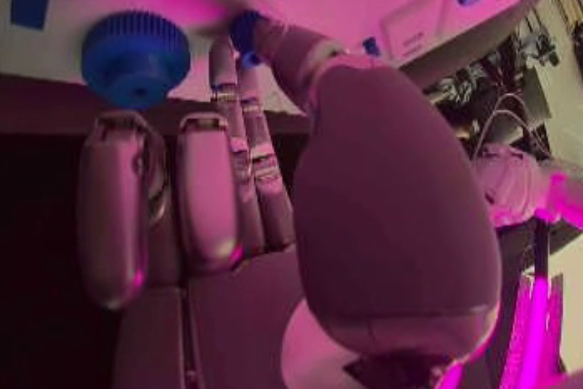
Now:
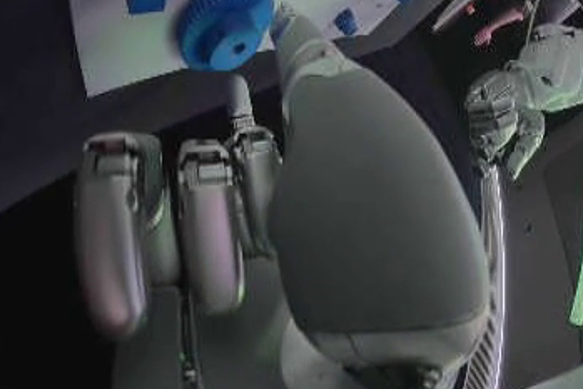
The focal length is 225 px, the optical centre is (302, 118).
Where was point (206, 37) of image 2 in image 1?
[107, 65]
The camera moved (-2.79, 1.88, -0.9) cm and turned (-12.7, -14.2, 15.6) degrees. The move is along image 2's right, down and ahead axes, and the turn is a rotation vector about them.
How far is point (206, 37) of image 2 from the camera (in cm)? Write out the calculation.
In image 1: (107, 65)
Lens distortion: too large to triangulate
Estimated depth ≈ 11.2 cm
